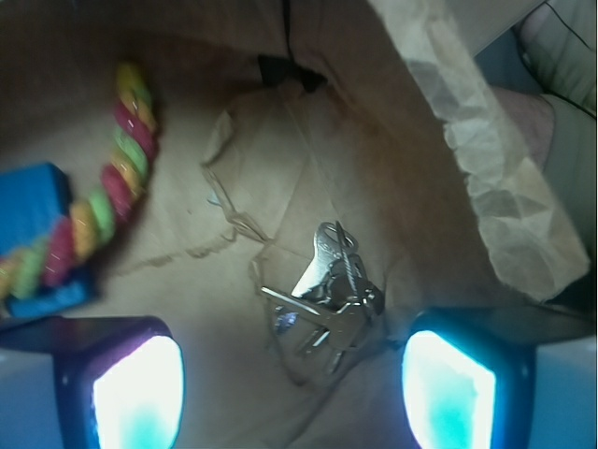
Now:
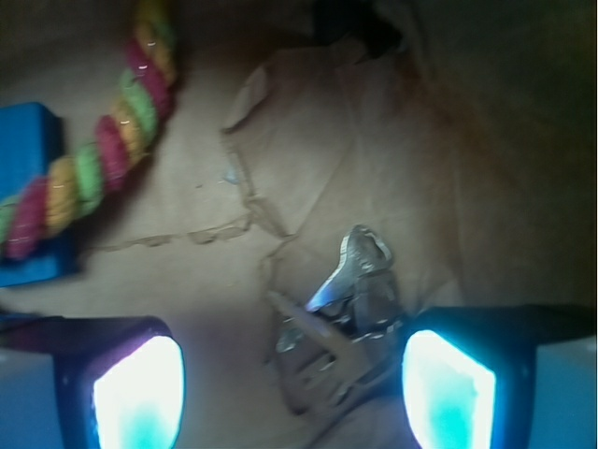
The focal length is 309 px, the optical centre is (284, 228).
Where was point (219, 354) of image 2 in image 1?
[226, 347]
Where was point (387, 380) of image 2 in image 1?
[369, 341]
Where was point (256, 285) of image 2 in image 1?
[248, 285]
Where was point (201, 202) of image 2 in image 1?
[193, 224]
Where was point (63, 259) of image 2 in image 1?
[86, 286]
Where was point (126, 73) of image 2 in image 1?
[117, 129]
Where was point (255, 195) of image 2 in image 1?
[236, 212]
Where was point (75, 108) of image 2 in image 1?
[78, 162]
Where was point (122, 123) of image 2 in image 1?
[122, 167]
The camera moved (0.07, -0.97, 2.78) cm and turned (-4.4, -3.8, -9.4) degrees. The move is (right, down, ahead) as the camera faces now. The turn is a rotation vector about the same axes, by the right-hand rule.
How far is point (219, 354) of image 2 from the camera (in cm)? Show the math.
Match in image 1: (226, 347)
Lens distortion: small
With the camera's turn undone = (226, 347) rotated by (4.4, 3.8, 9.4) degrees = (232, 310)
Parallax in y = 310 - 354 = -44 px
Pixels from centre = 310 - 228 = 82 px
Depth = (focal length * move down - pixels from centre * move ahead) / parallax = (309 * (-0.97) - 82 * 2.78) / (-44) = (-299.73 - 227.96) / (-44) = -527.69 / (-44) = 12.0 cm
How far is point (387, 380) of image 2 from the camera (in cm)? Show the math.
Match in image 1: (369, 341)
Lens distortion: small
With the camera's turn undone = (369, 341) rotated by (4.4, 3.8, 9.4) degrees = (371, 330)
Parallax in y = 330 - 380 = -50 px
Pixels from centre = 330 - 228 = 102 px
Depth = (focal length * move down - pixels from centre * move ahead) / parallax = (309 * (-0.97) - 102 * 2.78) / (-50) = (-299.73 - 283.56) / (-50) = -583.29 / (-50) = 11.7 cm
